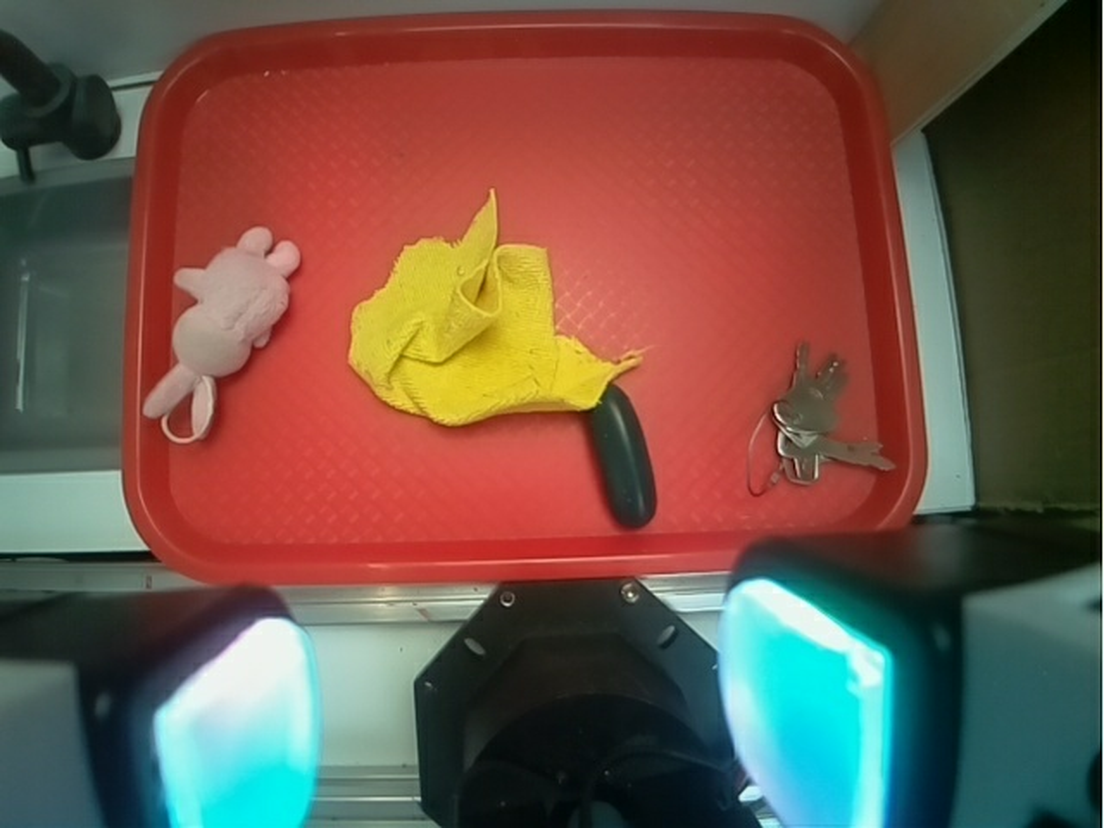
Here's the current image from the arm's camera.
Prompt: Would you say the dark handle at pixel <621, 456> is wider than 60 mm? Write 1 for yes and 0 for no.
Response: 0

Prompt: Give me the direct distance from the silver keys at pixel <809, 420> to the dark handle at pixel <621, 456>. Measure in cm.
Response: 10.1 cm.

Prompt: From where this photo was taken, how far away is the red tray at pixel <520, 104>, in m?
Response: 0.312 m.

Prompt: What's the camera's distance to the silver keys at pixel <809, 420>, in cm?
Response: 28.9 cm.

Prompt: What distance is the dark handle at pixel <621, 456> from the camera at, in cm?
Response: 28.3 cm.

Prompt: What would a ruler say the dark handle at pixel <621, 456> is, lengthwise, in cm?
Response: 7.2 cm.

